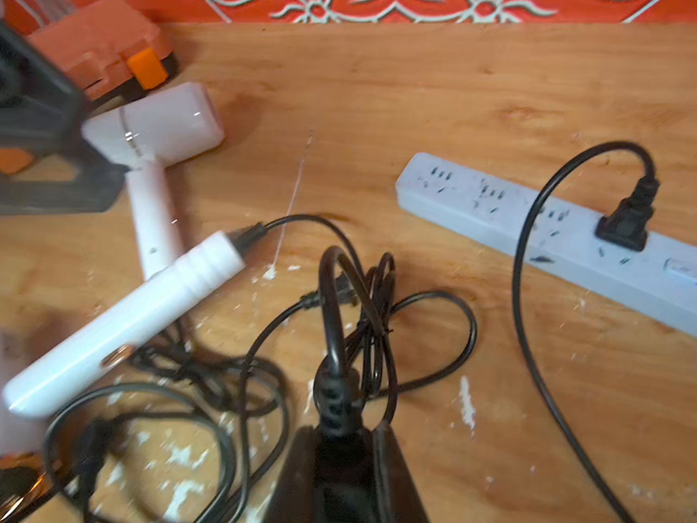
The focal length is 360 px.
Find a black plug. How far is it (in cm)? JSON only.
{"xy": [621, 229], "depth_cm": 23.2}
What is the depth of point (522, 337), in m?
0.237
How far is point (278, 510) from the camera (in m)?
0.062
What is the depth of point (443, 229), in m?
0.304
